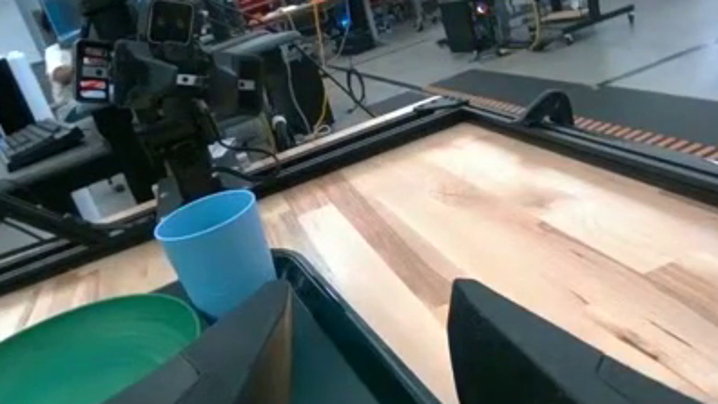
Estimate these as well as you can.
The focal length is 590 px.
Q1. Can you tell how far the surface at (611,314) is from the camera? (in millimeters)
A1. 376 millimeters

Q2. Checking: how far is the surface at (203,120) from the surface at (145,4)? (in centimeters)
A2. 17 centimeters

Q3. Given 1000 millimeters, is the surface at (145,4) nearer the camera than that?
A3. yes

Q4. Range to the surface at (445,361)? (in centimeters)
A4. 38 centimeters

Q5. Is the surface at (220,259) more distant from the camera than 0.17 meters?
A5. yes

